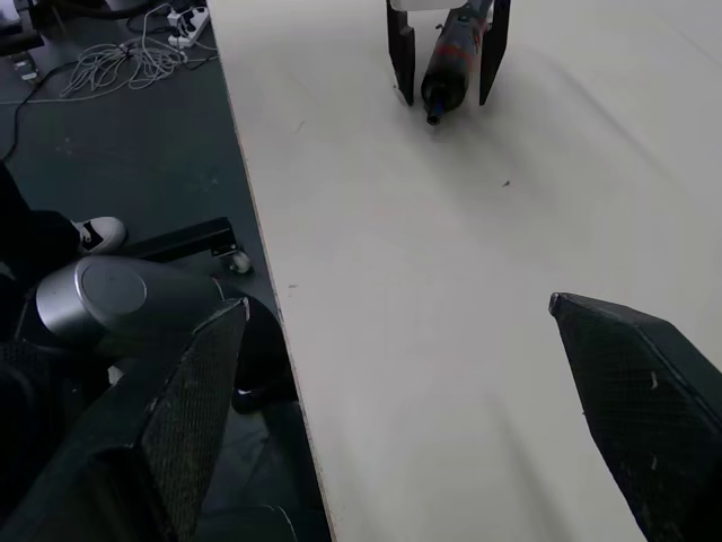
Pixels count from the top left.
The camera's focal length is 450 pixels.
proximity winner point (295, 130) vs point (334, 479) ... point (334, 479)
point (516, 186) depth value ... 31.3 cm
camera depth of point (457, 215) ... 30.1 cm
